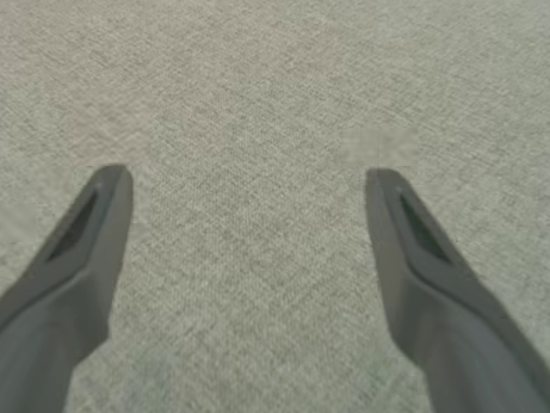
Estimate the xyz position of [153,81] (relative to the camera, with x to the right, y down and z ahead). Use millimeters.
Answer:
(-42, -43, 199)

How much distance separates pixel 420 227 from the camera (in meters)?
0.095

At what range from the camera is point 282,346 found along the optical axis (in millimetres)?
133

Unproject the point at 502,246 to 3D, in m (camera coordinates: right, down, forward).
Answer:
(0.056, 0.009, 0.154)

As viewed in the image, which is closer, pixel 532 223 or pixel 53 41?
pixel 532 223

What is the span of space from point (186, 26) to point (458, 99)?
10.6 centimetres

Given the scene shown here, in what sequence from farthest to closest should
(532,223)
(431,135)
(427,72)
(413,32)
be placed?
(413,32) > (427,72) > (431,135) > (532,223)

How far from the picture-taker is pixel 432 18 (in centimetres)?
24.0

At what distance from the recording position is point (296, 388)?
127 mm

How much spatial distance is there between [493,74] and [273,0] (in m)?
0.094

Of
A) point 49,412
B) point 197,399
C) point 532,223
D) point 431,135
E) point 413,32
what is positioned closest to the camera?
point 49,412

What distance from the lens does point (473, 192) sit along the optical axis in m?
0.166

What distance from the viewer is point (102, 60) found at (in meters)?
0.209

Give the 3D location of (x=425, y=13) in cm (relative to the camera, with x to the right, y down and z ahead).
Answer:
(6.3, -8.0, 24.3)

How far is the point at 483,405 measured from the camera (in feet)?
0.232

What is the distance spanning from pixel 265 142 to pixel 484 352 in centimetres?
11.3

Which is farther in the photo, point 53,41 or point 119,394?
point 53,41

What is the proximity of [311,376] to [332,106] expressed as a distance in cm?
9.2

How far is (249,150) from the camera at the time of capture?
0.176 meters

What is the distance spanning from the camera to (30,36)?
0.220 m

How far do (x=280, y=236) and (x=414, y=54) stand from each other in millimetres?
102

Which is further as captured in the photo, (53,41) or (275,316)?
(53,41)

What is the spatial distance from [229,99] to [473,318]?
0.429 feet
